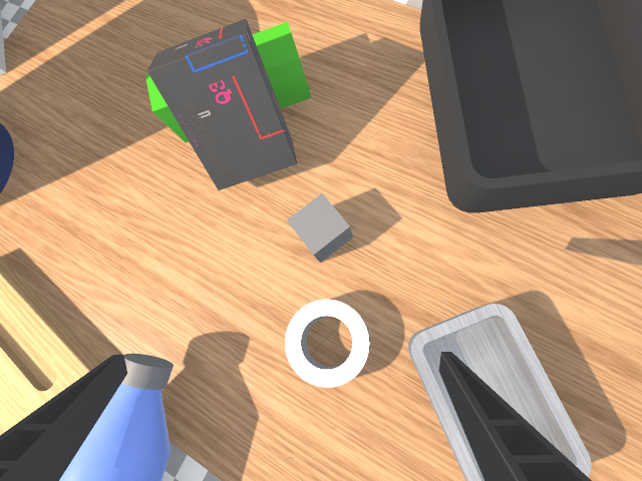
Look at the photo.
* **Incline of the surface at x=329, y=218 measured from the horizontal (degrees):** 0
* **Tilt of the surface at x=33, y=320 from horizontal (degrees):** 1
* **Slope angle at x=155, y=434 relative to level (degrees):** 81
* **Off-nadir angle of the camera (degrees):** 16
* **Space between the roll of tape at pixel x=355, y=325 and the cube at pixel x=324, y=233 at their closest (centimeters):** 2.7
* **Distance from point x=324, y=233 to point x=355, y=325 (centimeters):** 6.0
